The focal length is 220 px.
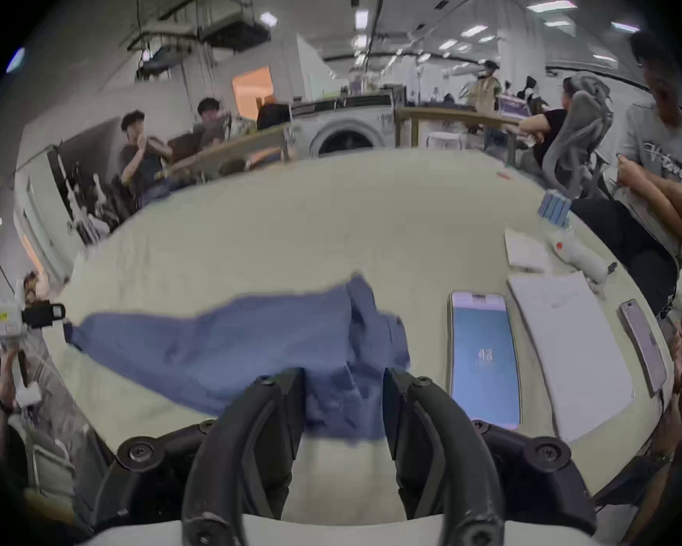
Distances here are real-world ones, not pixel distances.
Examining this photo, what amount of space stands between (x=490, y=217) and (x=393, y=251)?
234 millimetres

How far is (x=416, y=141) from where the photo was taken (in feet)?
3.774

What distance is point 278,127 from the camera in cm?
105.4

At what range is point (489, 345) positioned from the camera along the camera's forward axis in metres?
0.181

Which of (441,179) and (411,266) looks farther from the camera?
(441,179)

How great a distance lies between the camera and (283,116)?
1071mm

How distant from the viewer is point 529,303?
20.1cm

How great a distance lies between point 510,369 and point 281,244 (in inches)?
14.70

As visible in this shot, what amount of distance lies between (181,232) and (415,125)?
4.244 ft

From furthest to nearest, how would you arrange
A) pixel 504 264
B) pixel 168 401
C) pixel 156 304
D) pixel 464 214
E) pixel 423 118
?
pixel 423 118 → pixel 464 214 → pixel 156 304 → pixel 504 264 → pixel 168 401

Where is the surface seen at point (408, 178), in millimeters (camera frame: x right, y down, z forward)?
(186, -260, 557)

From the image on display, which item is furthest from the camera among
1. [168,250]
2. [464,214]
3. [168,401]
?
[168,250]

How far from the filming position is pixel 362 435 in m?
0.147

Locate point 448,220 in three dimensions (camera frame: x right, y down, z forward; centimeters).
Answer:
(19.6, -9.5, 36.6)

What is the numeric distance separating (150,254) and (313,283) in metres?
0.540

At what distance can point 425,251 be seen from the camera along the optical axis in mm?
307

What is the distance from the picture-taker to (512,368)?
0.156 meters

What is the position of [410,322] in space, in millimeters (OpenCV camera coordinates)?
(74, 53, 224)

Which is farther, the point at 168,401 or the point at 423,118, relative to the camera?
the point at 423,118

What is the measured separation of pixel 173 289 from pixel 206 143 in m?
1.501

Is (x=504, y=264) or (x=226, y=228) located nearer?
(x=504, y=264)

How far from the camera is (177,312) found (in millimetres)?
284

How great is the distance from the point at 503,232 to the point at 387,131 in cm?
107.1
